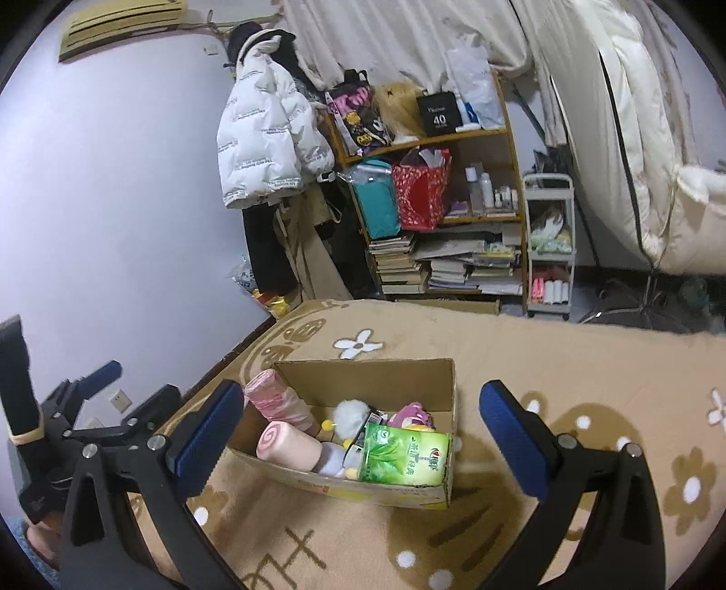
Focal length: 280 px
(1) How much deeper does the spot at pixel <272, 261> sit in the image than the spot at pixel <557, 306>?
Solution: 28.9 cm
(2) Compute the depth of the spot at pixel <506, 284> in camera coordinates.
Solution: 107.1 cm
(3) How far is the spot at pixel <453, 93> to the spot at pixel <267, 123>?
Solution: 69.5 cm
